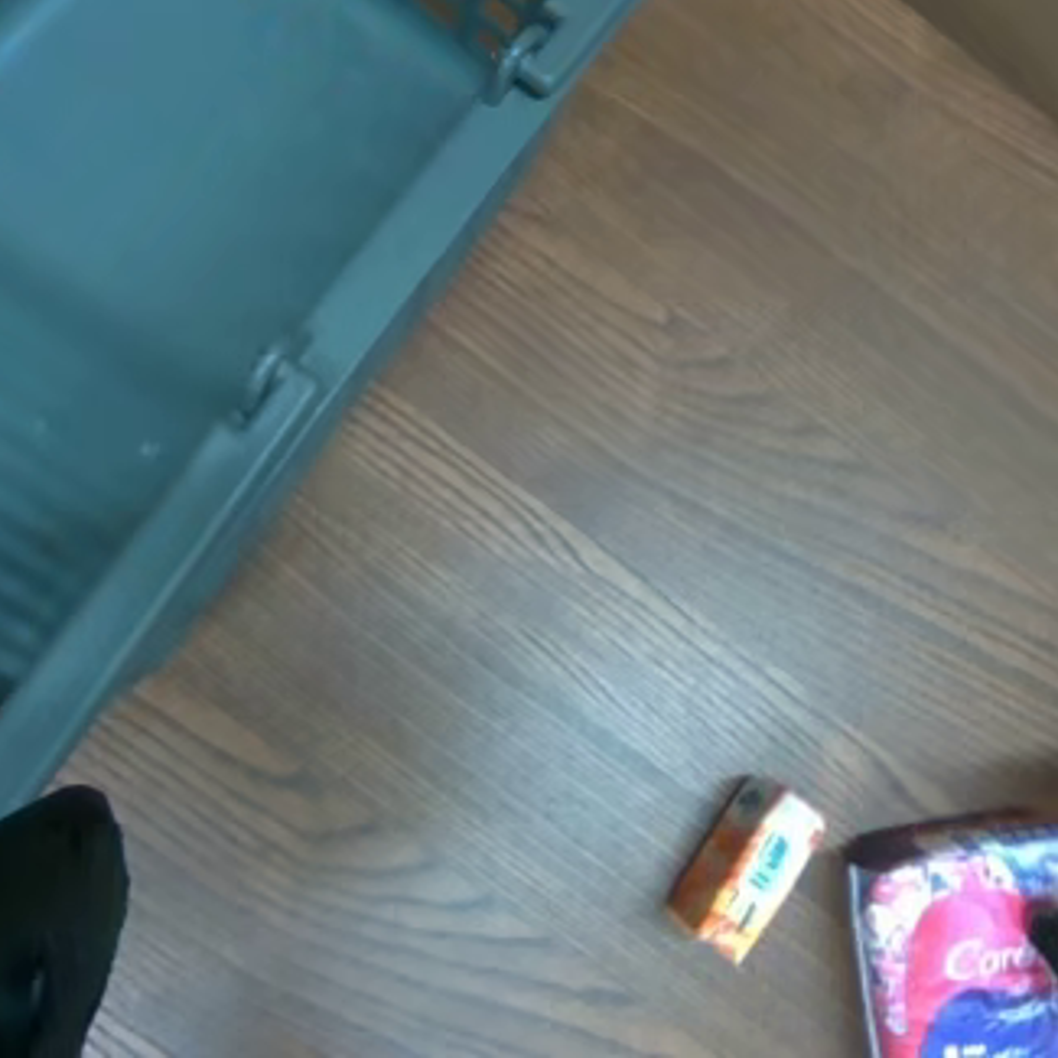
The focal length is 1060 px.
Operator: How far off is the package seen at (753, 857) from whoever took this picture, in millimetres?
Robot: 465 millimetres
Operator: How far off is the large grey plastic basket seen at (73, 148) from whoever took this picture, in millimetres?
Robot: 488 millimetres
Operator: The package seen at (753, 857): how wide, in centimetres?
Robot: 4.2 centimetres
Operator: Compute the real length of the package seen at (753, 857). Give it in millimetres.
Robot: 73 millimetres
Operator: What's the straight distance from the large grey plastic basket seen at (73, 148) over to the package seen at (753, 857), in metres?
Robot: 0.449 metres
